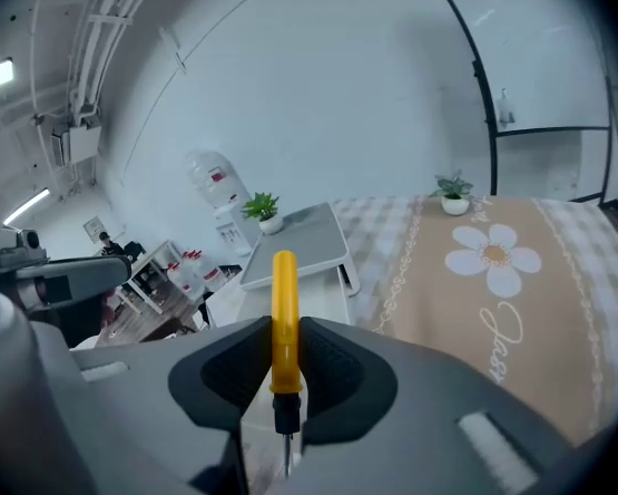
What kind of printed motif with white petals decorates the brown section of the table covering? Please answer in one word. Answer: Flower
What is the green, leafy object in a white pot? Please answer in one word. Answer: Plant
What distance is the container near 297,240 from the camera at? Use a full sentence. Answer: Relative to the camera, the container near 297,240 sits at a depth of 0.3 m.
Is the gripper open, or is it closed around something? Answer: The gripper is closed around an object.
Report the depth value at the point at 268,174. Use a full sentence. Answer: The point at 268,174 is at a depth of 1.1 m.
